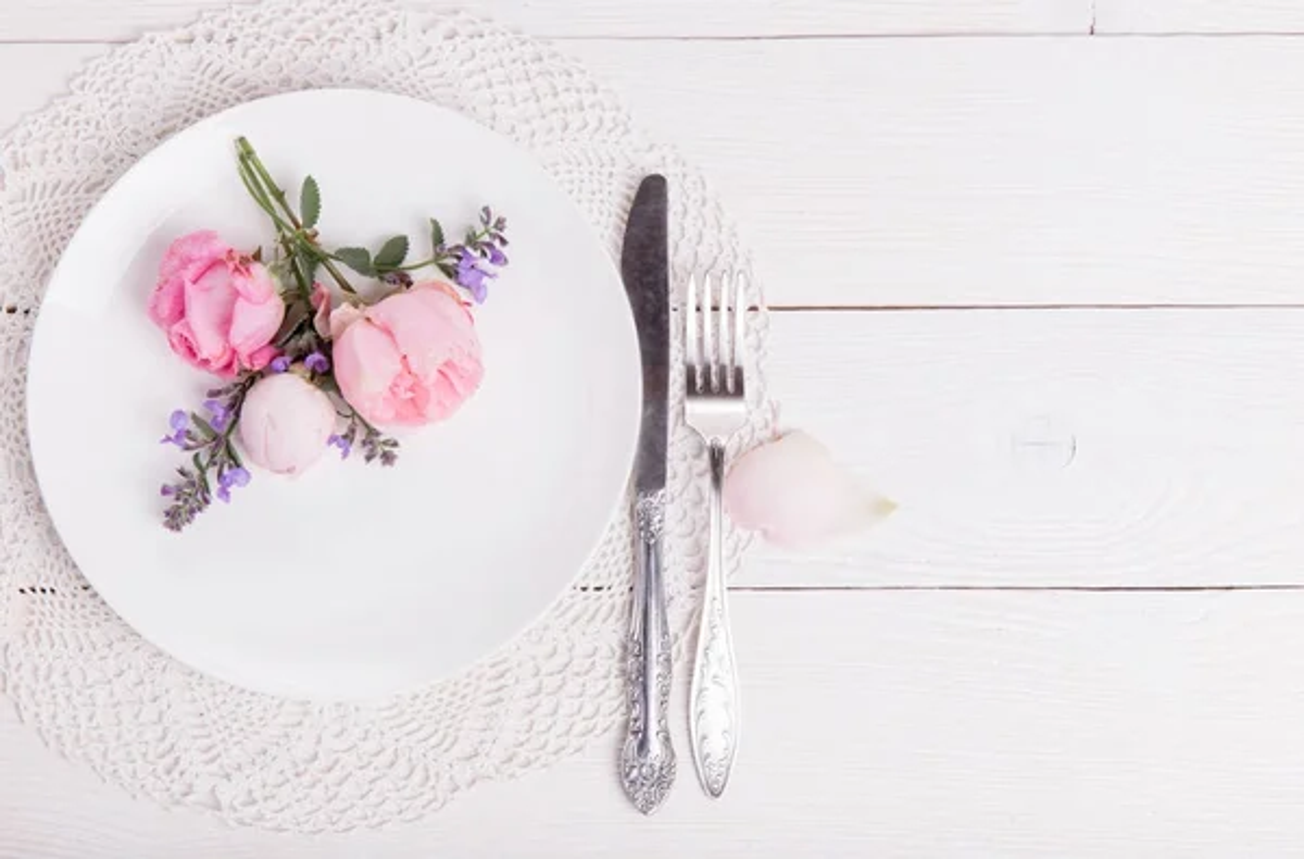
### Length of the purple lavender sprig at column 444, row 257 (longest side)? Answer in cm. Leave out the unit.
6.6

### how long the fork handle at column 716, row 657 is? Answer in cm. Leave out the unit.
13.8

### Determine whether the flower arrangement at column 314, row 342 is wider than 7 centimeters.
yes

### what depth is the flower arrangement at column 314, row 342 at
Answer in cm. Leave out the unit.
69.6

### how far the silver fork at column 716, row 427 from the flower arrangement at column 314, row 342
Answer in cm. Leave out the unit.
15.9

